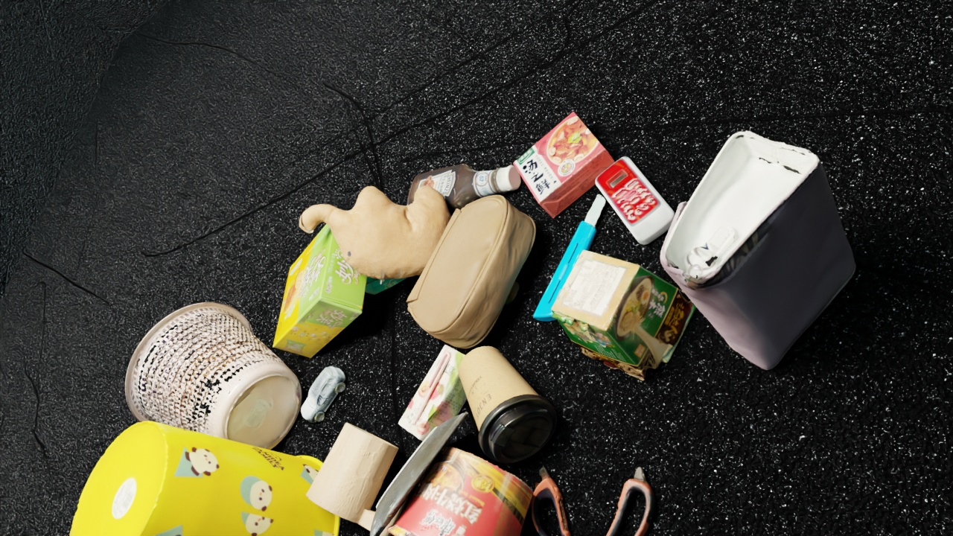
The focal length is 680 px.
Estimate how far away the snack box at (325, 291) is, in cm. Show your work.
Edges: (328, 226), (300, 355)
Real span ≈ 20.8 cm
Apparent span = √((328 - 300)² + (355 - 226)²) = 132 px
Distance from the camera = focal length · real span / apparent span = 680 · 20.8 / 132 = 107.2 cm
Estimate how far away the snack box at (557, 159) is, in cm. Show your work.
Edges: (530, 192), (596, 137)
Real span ≈ 12.0 cm
Apparent span = √((596 - 530)² + (192 - 137)²) = 86 px
Distance from the camera = focal length · real span / apparent span = 680 · 12.0 / 86 = 94.9 cm
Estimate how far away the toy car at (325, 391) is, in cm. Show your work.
Edges: (340, 369), (304, 419)
Real span ≈ 9.5 cm
Apparent span = √((340 - 304)² + (419 - 369)²) = 62 px
Distance from the camera = focal length · real span / apparent span = 680 · 9.5 / 62 = 104.2 cm
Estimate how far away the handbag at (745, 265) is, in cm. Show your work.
Edges: (821, 164), (696, 309)
Real span ≈ 17.5 cm
Apparent span = √((821 - 696)² + (309 - 164)²) = 191 px
Distance from the camera = focal length · real span / apparent span = 680 · 17.5 / 191 = 62.3 cm
